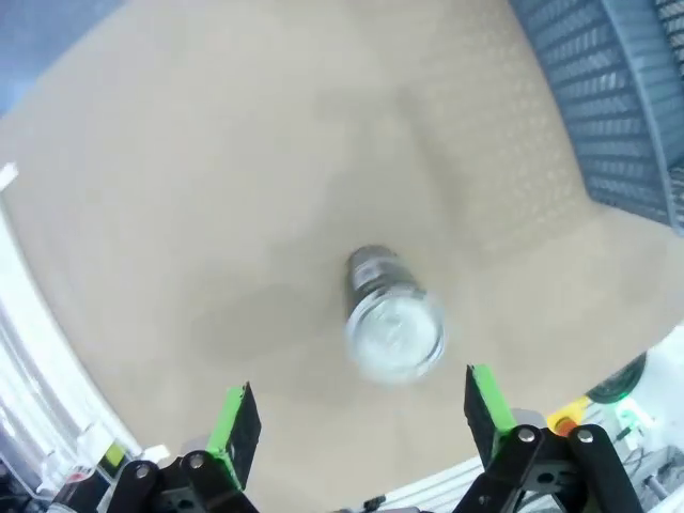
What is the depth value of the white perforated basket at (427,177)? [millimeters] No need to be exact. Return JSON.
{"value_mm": null}
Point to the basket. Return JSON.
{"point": [609, 96]}
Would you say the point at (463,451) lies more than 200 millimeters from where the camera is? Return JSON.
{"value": true}
